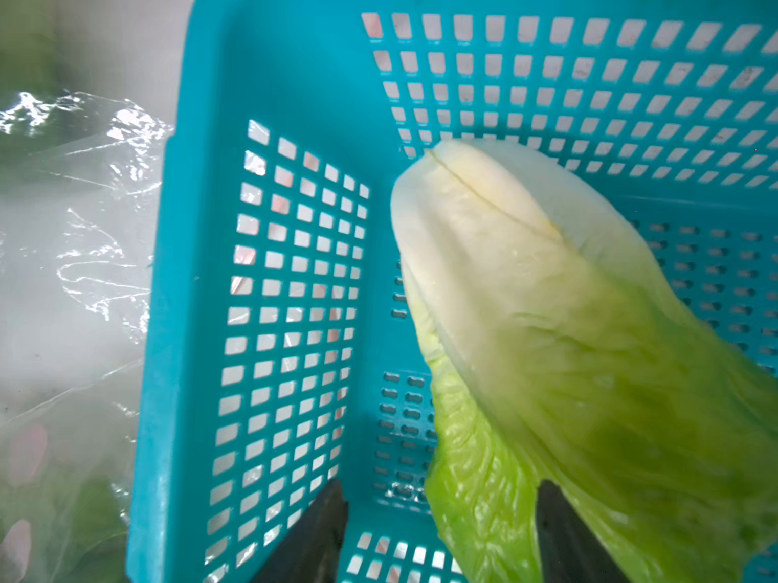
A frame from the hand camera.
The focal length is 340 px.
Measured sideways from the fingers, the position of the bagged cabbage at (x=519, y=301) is three centimetres to the right.
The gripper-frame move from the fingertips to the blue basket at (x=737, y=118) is eleven centimetres to the right, nine centimetres up and nine centimetres forward.
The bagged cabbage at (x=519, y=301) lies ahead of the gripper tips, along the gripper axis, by four centimetres.
